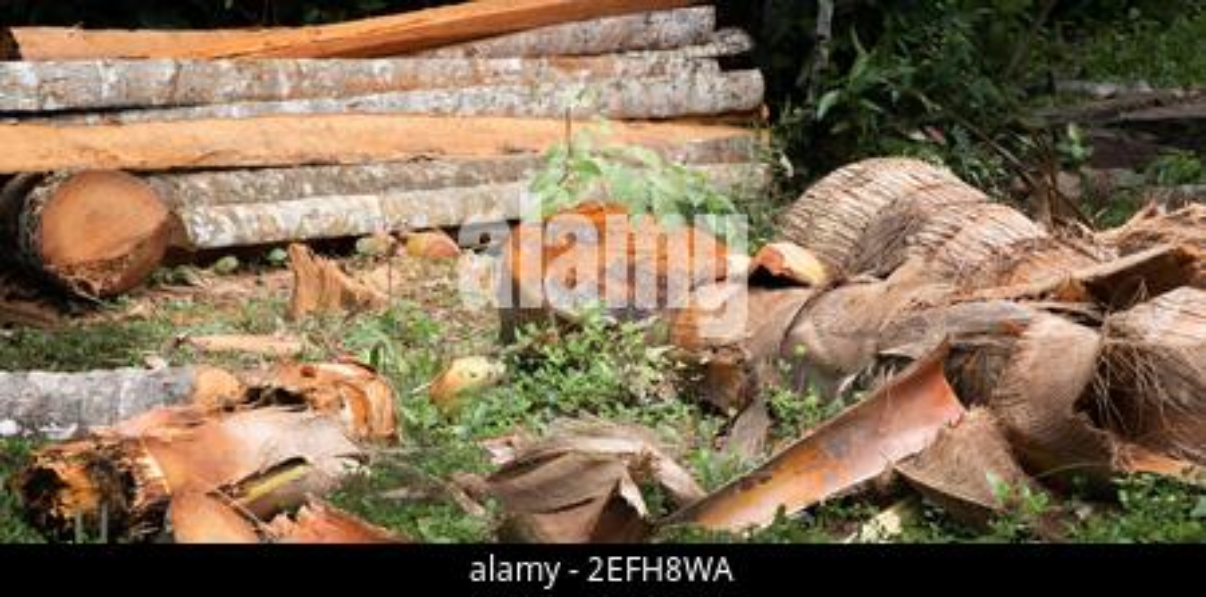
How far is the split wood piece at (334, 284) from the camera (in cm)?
814.1
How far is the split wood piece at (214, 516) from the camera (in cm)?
535.2
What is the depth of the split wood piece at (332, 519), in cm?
530.5
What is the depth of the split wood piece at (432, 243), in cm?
900.8
